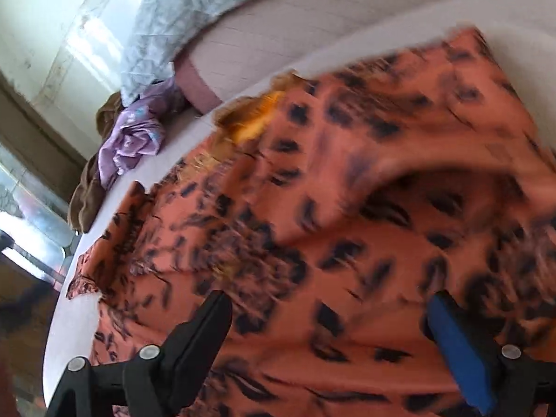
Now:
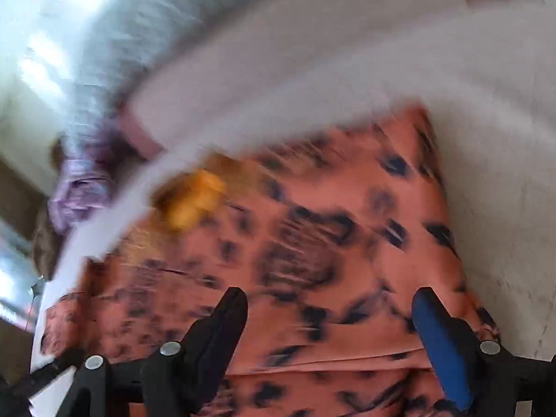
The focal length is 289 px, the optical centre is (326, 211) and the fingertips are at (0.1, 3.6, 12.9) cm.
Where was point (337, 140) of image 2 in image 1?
[409, 56]
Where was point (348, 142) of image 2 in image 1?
[419, 57]
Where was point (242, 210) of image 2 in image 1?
[316, 117]
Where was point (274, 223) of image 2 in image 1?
[349, 120]
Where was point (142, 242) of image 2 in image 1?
[201, 162]
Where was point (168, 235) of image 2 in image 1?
[232, 149]
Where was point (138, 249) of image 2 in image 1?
[195, 169]
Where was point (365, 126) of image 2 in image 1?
[434, 45]
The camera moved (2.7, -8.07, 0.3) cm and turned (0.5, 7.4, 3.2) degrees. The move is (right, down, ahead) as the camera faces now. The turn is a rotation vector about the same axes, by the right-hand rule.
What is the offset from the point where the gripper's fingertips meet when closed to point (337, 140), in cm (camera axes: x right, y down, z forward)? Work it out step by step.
In image 1: (409, 56)
Lens distortion: too large to triangulate
Depth ≈ 21.9 cm
Right of the camera ≈ 0.8 cm
Down from the camera ≈ -5.6 cm
From the fingertips = (right, down, depth) − fingertips = (0.8, -5.6, 21.9) − (0.1, 3.6, 12.9) = (0.7, -9.2, 9.0) cm
If I closed now, would that point be between the fingertips? no
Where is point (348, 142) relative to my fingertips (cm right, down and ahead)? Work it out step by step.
In image 1: (419, 57)
Lens distortion: too large to triangulate
Depth ≈ 21.0 cm
Right of the camera ≈ 1.6 cm
Down from the camera ≈ -5.2 cm
From the fingertips = (right, down, depth) − fingertips = (1.6, -5.2, 21.0) − (0.1, 3.6, 12.9) = (1.5, -8.8, 8.1) cm
If I closed now, would that point be between the fingertips? no
